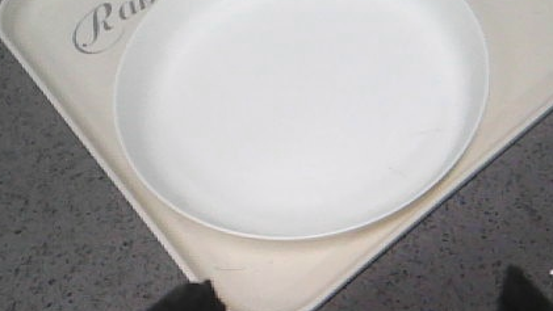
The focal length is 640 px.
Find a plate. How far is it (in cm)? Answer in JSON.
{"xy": [302, 85], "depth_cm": 33.5}
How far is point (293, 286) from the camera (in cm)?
28.3
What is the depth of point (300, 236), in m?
0.280
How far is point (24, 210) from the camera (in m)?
0.316
